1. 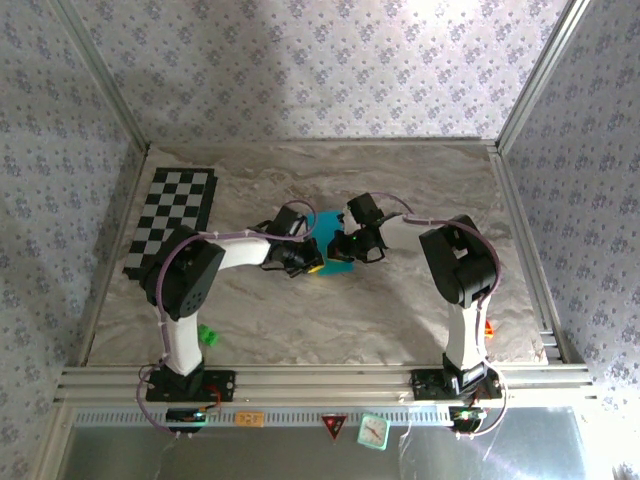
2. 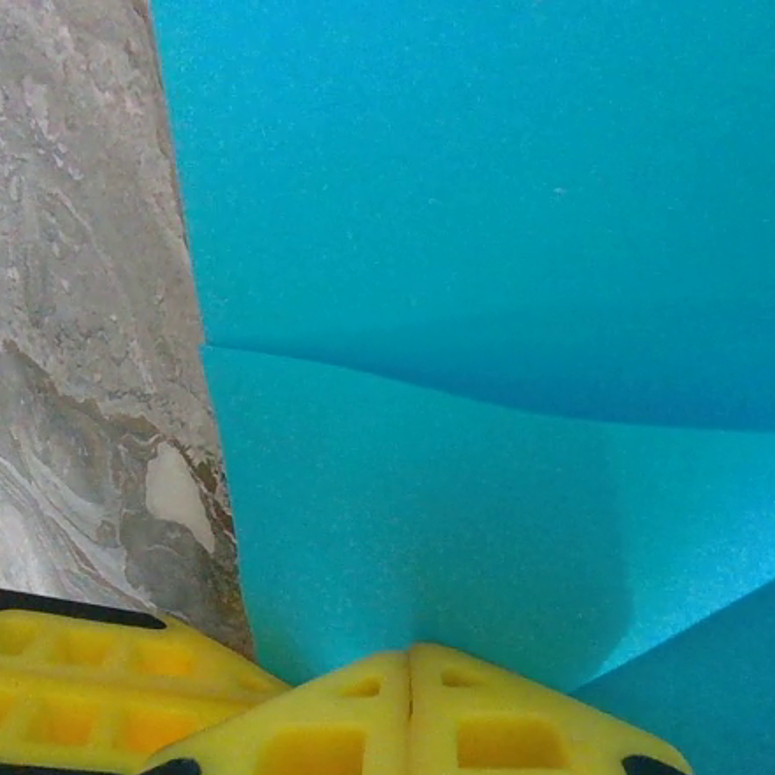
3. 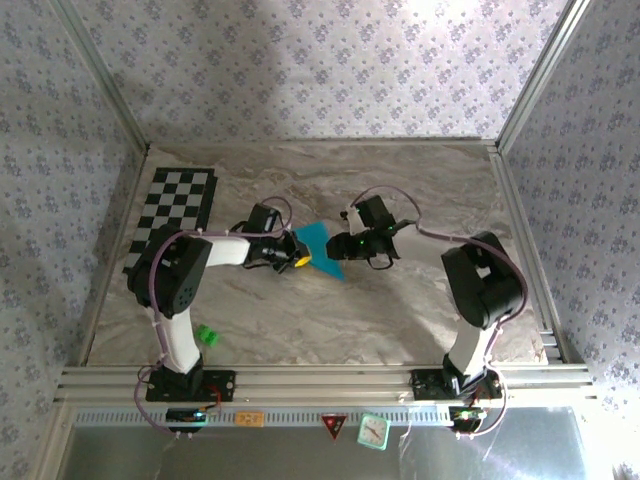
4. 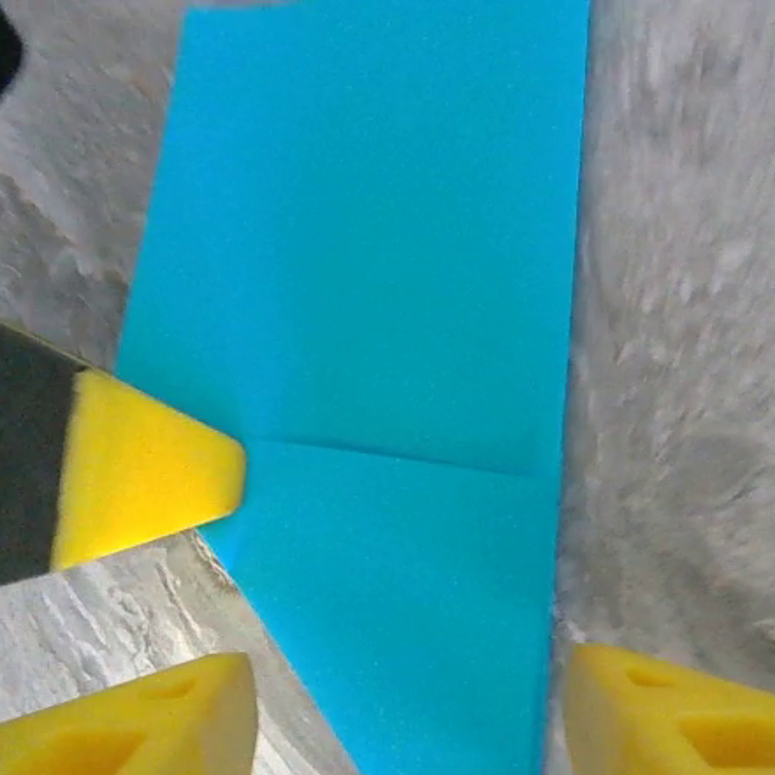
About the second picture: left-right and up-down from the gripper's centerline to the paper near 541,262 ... 13 mm to the right, then 57 mm up
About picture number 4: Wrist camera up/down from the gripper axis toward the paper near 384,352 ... up
